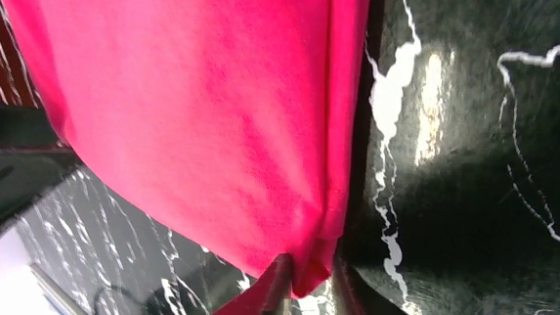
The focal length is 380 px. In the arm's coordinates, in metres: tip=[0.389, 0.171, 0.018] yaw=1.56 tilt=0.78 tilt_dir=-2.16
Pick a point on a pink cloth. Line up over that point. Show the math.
Pink cloth: at (200, 91)
Spot straight below the gripper: (310, 263)
Error right in the picture ≈ -0.035 m
Error up in the picture ≈ 0.064 m
Picture right, in the arm's axes = (cos(yaw), sin(yaw)) = (cos(1.56), sin(1.56)) = (0.011, 1.000)
Picture up, in the arm's axes = (-sin(yaw), cos(yaw)) = (-1.000, 0.011)
Move = error right × picture right + error up × picture up = -0.035 × (0.011, 1.000) + 0.064 × (-1.000, 0.011) = (-0.064, -0.034) m
Target = tip + move = (0.389, 0.171) + (-0.064, -0.034) = (0.325, 0.137) m
Distance to move = √((-0.064)² + (-0.034)²) = 0.072 m
Lined up to begin with (within 0.02 m)? 0.072 ≥ 0.02, so no
